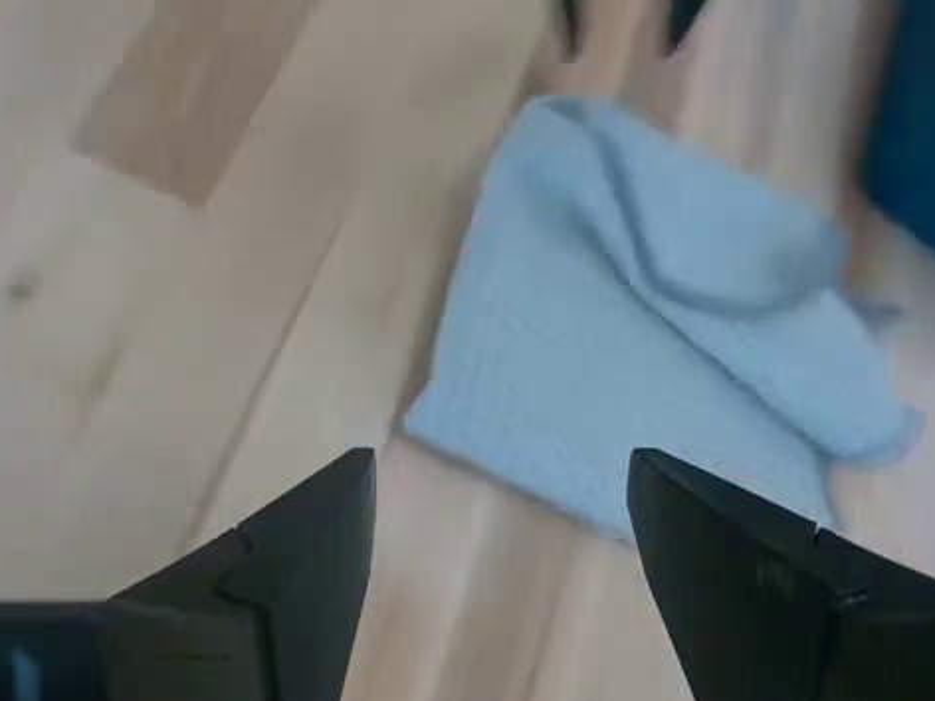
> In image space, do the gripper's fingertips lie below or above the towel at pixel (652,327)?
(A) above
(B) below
B
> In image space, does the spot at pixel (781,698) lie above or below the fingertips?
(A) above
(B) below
B
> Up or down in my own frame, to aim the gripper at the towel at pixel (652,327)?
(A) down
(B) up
A
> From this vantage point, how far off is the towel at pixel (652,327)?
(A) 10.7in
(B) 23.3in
A
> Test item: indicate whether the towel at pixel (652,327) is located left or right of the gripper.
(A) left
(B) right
B
